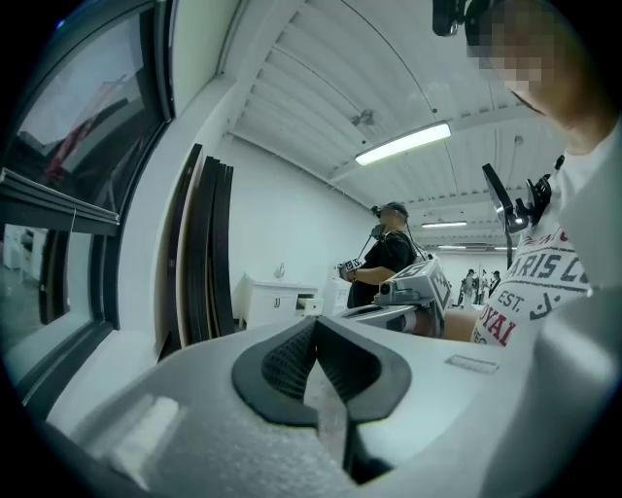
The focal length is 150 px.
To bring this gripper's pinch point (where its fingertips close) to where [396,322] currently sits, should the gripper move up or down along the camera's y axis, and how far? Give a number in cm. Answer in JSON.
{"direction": "down", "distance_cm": 2.6}

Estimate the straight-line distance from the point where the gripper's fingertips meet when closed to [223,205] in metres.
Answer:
1.24

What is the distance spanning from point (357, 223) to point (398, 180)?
4.544 ft

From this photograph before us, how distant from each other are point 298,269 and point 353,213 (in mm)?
1969

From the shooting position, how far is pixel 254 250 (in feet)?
6.89

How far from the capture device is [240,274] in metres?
1.98

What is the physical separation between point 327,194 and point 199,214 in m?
2.50

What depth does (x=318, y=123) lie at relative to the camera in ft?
5.41

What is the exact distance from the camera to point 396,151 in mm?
1428

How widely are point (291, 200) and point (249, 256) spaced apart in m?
1.17

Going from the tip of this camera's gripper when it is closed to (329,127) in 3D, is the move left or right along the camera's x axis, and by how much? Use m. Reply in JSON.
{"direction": "right", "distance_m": 0.246}

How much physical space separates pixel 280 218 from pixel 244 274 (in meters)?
1.05

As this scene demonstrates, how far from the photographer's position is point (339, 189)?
3021mm

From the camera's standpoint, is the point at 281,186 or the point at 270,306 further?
the point at 281,186

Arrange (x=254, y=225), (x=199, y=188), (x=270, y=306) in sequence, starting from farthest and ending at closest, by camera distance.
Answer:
(x=254, y=225), (x=270, y=306), (x=199, y=188)

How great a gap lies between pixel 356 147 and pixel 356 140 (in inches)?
5.56

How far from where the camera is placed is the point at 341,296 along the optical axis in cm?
252.1

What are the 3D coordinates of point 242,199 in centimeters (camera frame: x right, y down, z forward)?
(-102.3, -70.6, 200.1)

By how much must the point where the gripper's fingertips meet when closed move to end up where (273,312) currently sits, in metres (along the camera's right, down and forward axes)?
(-0.493, 0.777, 1.637)

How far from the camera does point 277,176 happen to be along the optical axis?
2323mm

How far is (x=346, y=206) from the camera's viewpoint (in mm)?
3320

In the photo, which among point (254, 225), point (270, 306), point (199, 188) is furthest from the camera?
point (254, 225)

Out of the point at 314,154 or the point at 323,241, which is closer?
the point at 314,154

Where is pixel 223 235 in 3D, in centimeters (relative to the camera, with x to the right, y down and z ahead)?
(-69.2, -9.1, 104.5)

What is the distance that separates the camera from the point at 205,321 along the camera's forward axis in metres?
0.93

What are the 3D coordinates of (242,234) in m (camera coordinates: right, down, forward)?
(-1.001, -0.183, 2.005)
